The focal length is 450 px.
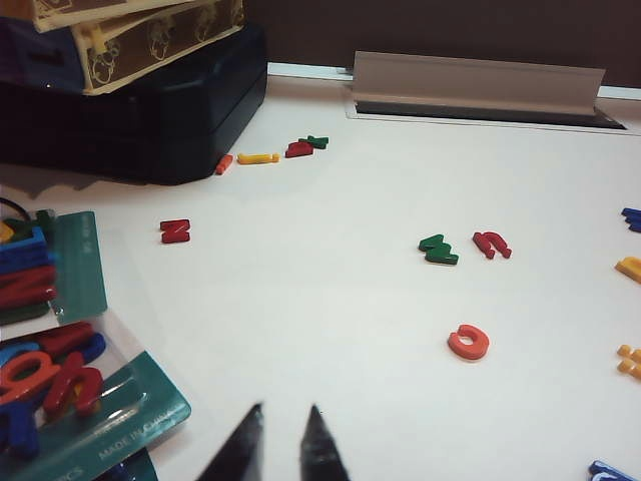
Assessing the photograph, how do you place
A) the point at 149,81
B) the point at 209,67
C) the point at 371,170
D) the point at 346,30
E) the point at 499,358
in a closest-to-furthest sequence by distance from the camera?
the point at 499,358 < the point at 149,81 < the point at 209,67 < the point at 371,170 < the point at 346,30

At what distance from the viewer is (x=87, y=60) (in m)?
0.319

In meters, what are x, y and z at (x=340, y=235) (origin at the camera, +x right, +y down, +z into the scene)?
(0.009, -0.005, 0.367)

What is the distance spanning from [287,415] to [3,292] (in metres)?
0.159

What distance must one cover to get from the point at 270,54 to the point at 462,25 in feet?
0.912

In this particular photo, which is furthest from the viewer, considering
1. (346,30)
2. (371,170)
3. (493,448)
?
(346,30)

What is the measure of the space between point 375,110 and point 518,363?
415 mm

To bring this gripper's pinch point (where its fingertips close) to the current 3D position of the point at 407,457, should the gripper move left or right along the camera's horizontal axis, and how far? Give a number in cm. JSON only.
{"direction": "right", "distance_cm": 4.7}

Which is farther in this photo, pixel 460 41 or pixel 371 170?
pixel 460 41

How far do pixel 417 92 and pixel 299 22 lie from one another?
0.194 meters

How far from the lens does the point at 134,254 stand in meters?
0.331

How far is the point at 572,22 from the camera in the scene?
0.649 metres

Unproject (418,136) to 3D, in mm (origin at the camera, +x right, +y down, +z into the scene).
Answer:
(107, -126, 545)

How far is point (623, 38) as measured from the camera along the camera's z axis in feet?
2.173

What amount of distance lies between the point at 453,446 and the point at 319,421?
6.8cm

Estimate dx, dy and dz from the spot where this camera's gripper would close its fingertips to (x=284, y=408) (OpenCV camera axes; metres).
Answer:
(-0.014, 0.049, 0.144)

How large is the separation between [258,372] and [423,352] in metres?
0.099

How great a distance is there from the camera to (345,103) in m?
0.617

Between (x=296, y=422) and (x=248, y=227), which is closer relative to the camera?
(x=296, y=422)

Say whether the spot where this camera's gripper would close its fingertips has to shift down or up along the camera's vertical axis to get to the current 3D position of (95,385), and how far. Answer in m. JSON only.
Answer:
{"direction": "down", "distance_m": 0.029}

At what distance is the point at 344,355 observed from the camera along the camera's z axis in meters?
0.270

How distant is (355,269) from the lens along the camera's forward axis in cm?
33.5

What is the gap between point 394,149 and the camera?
0.510m

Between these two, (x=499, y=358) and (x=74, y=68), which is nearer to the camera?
(x=499, y=358)

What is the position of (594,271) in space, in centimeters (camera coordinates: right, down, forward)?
(20.6, 2.3, 35.5)

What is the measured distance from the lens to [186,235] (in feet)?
1.131

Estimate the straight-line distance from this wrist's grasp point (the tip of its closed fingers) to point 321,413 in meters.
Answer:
0.153
